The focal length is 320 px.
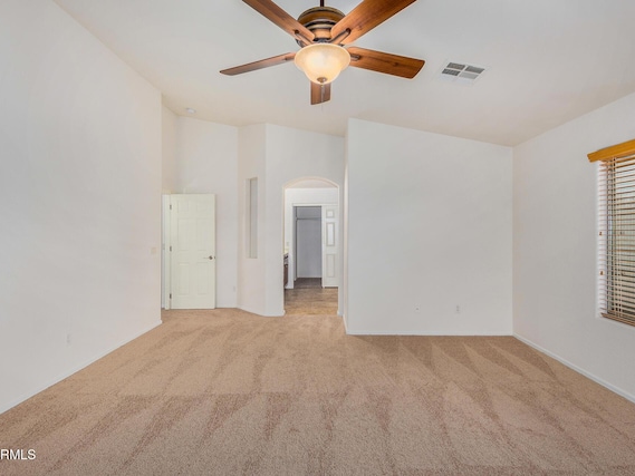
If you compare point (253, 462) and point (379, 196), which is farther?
point (379, 196)

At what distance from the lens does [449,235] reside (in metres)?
4.27

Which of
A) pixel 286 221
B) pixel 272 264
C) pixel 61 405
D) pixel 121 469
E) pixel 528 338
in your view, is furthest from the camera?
pixel 286 221

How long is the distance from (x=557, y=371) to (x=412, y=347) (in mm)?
1384

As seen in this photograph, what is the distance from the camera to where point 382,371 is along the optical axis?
10.2 ft

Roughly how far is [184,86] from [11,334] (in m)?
3.28

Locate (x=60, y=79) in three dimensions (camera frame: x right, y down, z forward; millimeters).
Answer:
(-2323, -1434, 2835)

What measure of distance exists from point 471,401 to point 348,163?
3000mm

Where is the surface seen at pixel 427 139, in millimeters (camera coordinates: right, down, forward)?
(1484, -1322, 4281)

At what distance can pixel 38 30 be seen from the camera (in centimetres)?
259

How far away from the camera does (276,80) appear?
341 centimetres

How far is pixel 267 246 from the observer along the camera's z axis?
16.8 ft

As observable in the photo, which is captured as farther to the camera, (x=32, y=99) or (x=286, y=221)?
(x=286, y=221)

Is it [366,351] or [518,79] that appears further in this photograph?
[366,351]

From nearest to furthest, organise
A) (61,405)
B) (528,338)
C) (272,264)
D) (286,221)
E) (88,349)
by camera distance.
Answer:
(61,405) → (88,349) → (528,338) → (272,264) → (286,221)

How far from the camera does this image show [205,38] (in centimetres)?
283

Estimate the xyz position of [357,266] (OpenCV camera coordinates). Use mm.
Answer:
(537, 388, 4257)

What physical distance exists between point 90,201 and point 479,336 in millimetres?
4886

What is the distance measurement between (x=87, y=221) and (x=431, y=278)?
4.08m

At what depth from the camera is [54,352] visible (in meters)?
2.77

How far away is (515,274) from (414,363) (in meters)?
1.99

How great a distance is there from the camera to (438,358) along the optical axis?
136 inches

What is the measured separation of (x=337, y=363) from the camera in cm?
327
